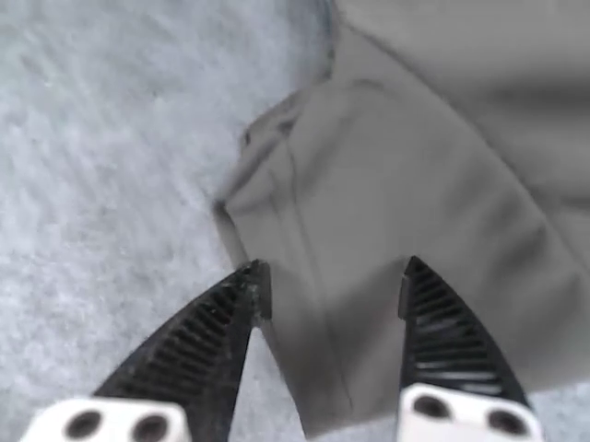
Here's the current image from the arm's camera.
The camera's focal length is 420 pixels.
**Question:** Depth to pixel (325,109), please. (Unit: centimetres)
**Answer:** Seen from the camera, pixel (325,109) lies at a depth of 11.2 cm.

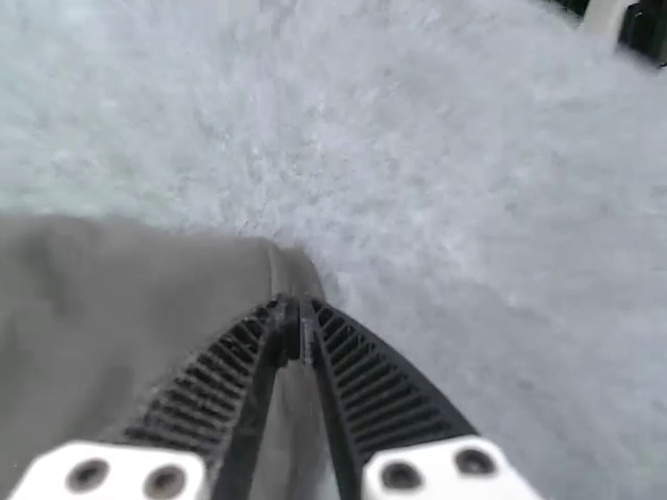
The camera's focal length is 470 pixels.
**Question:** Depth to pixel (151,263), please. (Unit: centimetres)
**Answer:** Seen from the camera, pixel (151,263) lies at a depth of 18.1 cm.

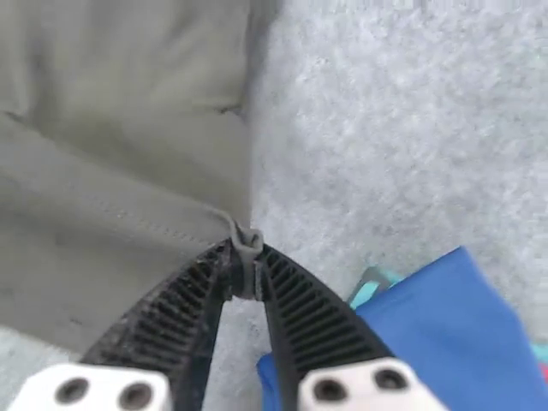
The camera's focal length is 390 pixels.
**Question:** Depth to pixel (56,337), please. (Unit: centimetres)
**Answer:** Seen from the camera, pixel (56,337) lies at a depth of 20.8 cm.

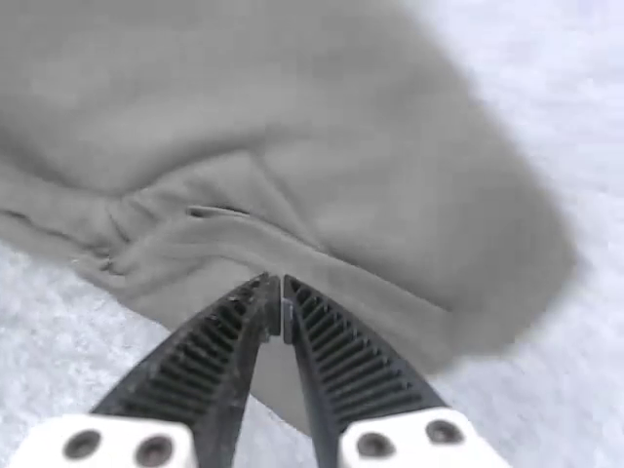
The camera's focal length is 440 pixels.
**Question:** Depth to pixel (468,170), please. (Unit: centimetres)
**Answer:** Seen from the camera, pixel (468,170) lies at a depth of 16.7 cm.

